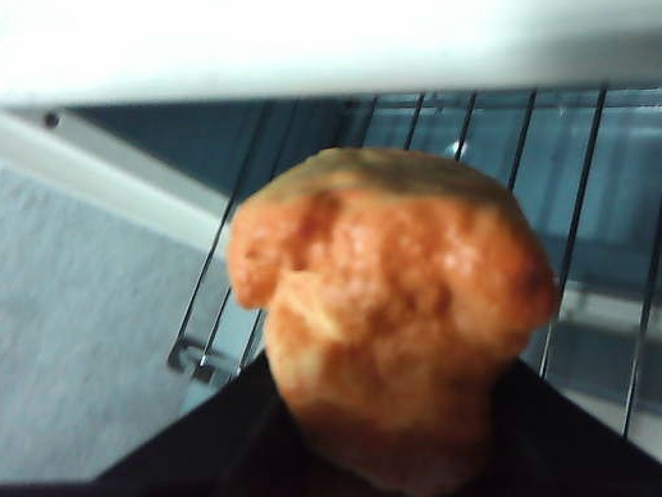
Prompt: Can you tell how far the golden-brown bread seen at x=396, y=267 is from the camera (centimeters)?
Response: 7.4

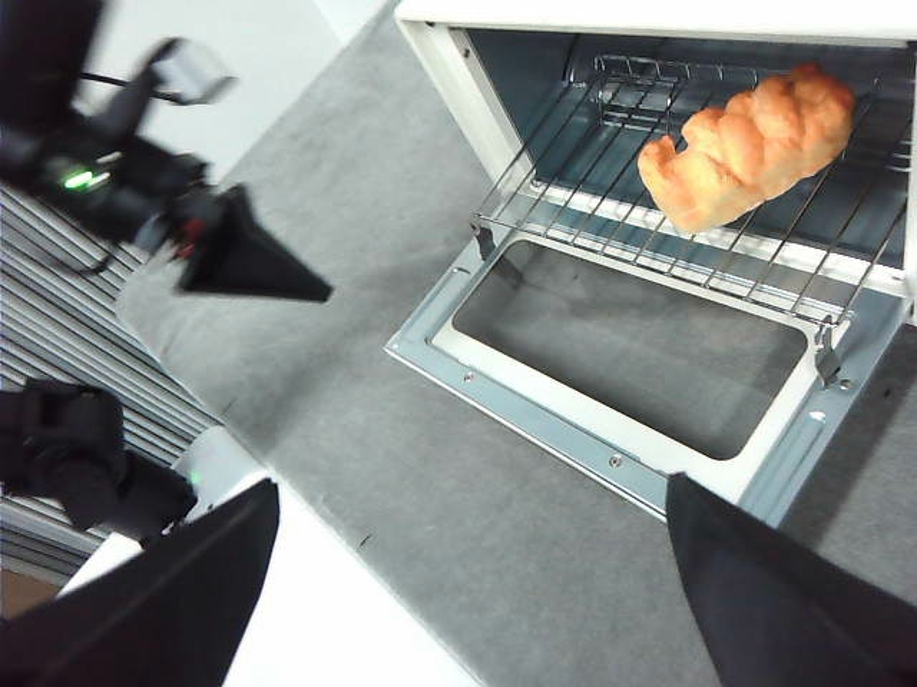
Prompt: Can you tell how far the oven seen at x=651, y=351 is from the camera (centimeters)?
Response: 42.9

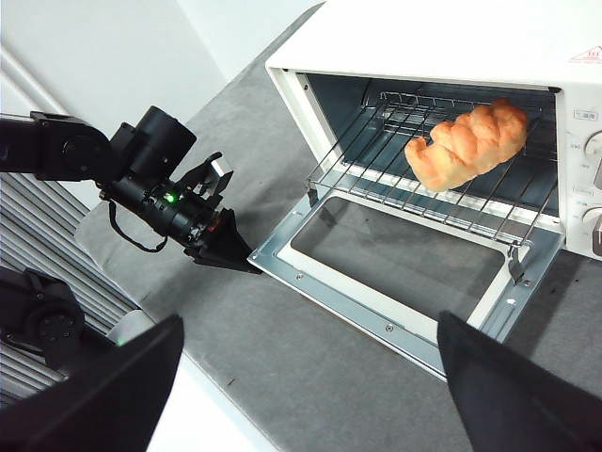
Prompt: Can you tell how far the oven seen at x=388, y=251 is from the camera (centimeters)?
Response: 48.8

